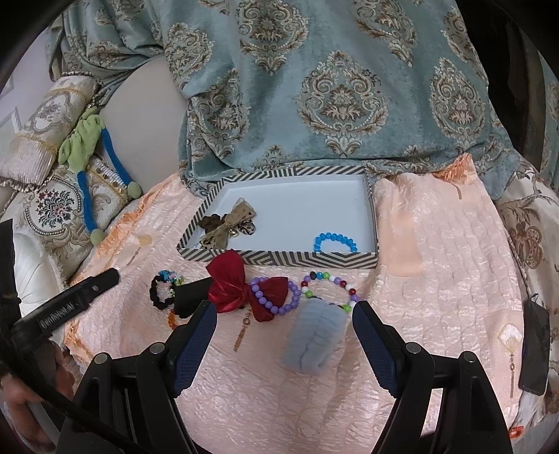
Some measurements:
- the point at (348, 206) z distance from camera: 14.7 inches
- far object the point at (223, 307) vs the point at (340, 361): the point at (223, 307)
- Distance (the point at (348, 206), the point at (422, 215)): 5.6 inches
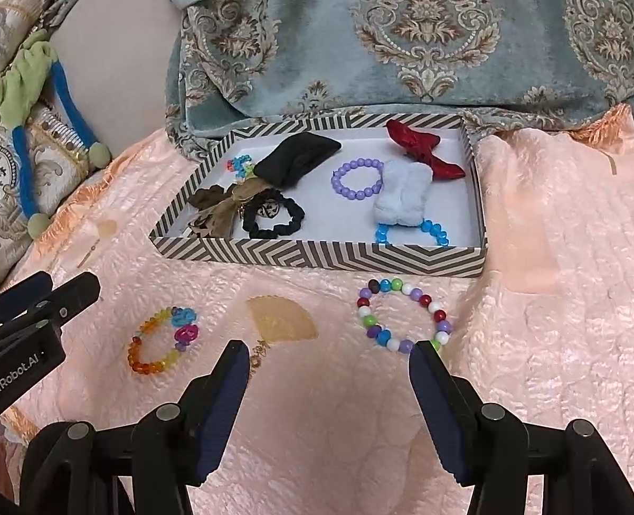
- the point at (487, 237) z distance from camera: 9.4 inches
- far object the point at (160, 292) vs the point at (551, 311): the point at (160, 292)
- Distance (the point at (160, 292), the point at (487, 237)): 12.3 inches
